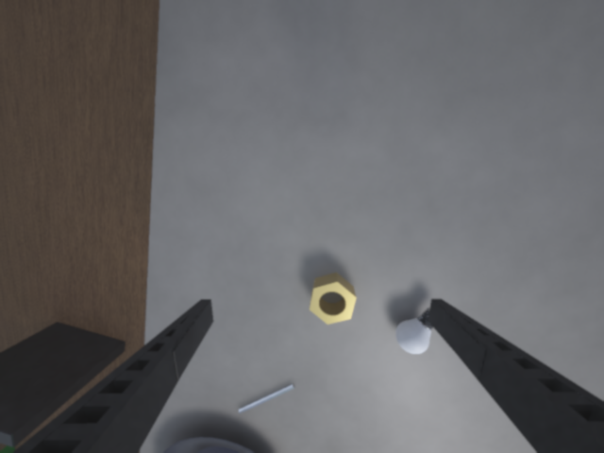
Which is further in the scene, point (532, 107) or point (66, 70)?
point (66, 70)

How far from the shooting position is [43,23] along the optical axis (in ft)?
3.38

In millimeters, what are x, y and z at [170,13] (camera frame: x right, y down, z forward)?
(-107, -173, 177)

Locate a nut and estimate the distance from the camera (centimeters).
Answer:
(332, 309), 21.0 centimeters

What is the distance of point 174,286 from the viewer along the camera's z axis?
0.24 meters

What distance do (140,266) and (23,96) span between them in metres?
1.04

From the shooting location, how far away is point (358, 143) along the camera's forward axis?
18.3cm

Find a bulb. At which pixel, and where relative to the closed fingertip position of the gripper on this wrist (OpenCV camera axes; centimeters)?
[414, 333], offset (9.0, 5.3, 8.4)

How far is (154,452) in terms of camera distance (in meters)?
0.30

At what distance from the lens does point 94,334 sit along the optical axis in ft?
4.66

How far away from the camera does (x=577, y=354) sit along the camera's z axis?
0.20 meters

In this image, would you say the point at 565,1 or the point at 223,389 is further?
the point at 223,389

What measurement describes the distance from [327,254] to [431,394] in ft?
0.63

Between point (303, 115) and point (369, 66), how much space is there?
0.203 ft

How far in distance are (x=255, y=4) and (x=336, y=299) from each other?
10.26 inches

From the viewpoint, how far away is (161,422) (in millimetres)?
288

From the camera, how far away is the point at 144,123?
3.558 ft

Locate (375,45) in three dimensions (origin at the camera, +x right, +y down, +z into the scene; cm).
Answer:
(5.6, -13.8, 16.6)

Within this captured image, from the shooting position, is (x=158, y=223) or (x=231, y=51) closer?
(x=231, y=51)
